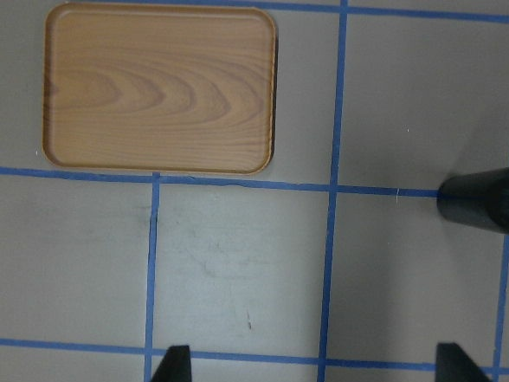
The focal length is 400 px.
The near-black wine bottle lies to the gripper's right.
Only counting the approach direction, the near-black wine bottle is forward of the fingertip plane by 8.8 inches.
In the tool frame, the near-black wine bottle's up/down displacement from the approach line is 1.6 inches up.
